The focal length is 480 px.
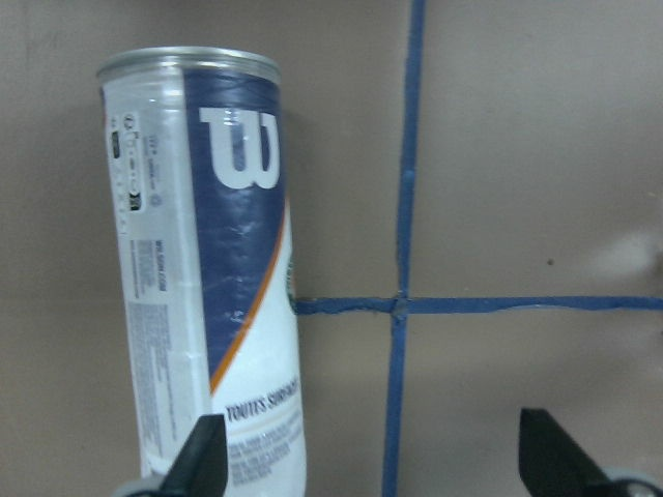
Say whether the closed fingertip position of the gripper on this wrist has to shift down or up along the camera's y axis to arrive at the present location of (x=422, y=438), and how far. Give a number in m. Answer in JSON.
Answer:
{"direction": "down", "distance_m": 0.062}

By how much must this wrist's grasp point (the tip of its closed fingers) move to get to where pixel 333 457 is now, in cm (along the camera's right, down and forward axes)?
(-1.4, 6.7, 12.7)

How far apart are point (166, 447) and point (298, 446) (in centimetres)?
5.8

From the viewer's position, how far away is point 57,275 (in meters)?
0.236

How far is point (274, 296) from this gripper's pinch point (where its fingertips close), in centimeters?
6.7

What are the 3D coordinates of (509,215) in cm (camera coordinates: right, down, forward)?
(10.9, -1.9, 30.5)

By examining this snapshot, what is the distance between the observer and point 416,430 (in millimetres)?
301

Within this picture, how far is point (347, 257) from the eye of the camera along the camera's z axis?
27.7 centimetres

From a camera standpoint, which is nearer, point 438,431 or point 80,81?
point 80,81

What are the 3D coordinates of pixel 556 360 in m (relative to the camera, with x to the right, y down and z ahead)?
(0.149, 0.079, 0.326)

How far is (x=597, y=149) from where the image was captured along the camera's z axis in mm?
319

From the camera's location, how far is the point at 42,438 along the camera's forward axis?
0.789 feet

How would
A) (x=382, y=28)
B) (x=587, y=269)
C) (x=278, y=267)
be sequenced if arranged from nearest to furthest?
(x=278, y=267) < (x=382, y=28) < (x=587, y=269)

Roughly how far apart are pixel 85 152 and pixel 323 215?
125 mm

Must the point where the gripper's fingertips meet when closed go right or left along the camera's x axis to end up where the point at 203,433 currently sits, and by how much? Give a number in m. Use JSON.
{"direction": "left", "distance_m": 0.048}

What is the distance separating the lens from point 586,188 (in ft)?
1.048

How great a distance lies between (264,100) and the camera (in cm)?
19.0

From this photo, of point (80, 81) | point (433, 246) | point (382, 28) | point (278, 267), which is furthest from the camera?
point (433, 246)

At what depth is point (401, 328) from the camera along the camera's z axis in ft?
0.955

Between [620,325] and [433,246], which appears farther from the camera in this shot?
[620,325]

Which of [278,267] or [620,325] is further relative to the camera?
[620,325]

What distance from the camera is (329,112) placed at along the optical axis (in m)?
0.267

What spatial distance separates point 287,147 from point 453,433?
8.17 inches

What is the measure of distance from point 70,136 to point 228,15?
10.0 centimetres

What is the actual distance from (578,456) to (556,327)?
0.225m

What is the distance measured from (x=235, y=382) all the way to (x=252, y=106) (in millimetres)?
109

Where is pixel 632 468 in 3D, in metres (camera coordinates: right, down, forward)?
(0.220, 0.167, 0.355)
